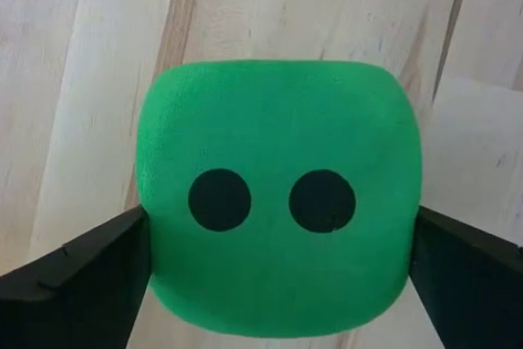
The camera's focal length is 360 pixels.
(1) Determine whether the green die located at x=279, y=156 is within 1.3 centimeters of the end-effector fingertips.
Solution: No
